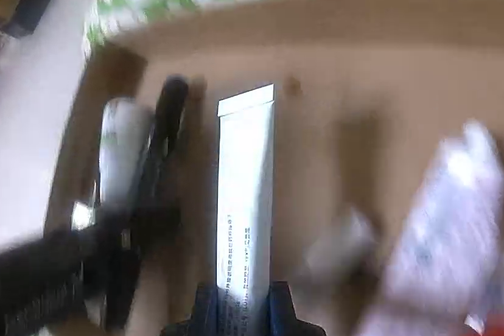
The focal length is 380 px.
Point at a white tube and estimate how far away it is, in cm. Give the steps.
Location: (247, 201)
Opposite edges: (214, 243), (270, 244)
Apparent span = sqrt((270 - 214)^2 + (244 - 243)^2) = 56 px
Actual span: about 1.7 cm
Depth = focal length * actual span / apparent span = 380 * 1.7 / 56 = 11.5 cm
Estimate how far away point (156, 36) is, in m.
0.222
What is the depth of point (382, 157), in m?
0.142
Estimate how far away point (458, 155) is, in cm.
10.6
